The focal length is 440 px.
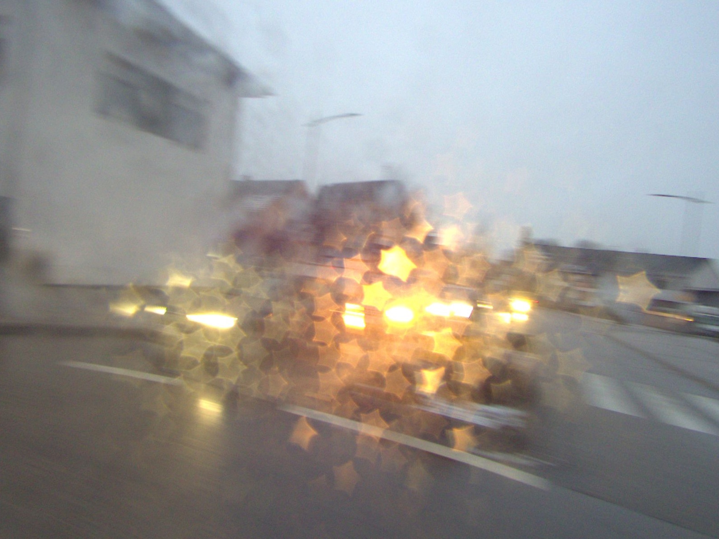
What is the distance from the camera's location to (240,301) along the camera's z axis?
6477 millimetres

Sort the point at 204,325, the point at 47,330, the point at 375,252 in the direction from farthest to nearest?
1. the point at 375,252
2. the point at 47,330
3. the point at 204,325

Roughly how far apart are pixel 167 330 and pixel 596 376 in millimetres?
9188

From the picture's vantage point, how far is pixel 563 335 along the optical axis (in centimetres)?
2106

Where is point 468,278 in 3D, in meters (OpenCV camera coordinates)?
(9.35, 0.73, 38.37)

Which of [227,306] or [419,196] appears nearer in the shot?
[227,306]

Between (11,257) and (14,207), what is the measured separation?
1966 millimetres

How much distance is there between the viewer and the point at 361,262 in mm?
31308

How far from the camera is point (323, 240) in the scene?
34.2 metres

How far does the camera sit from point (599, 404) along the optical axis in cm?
714

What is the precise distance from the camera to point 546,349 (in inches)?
576

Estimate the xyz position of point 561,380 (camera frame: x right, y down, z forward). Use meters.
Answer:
(3.97, 2.11, 8.77)

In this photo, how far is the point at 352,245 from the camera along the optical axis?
1252 inches

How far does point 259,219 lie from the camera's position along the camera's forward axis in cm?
3896

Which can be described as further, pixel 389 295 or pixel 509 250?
pixel 509 250

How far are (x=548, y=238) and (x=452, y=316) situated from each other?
4988mm

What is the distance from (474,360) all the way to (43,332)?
6.78m

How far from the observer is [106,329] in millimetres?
7668

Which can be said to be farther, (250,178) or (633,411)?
(250,178)

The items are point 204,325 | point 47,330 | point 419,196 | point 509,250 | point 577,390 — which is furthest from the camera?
point 419,196

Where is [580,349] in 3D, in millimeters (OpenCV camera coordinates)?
(7884, 2753, 15935)

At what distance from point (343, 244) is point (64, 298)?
72.4ft

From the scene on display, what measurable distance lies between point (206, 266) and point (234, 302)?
10.2 metres
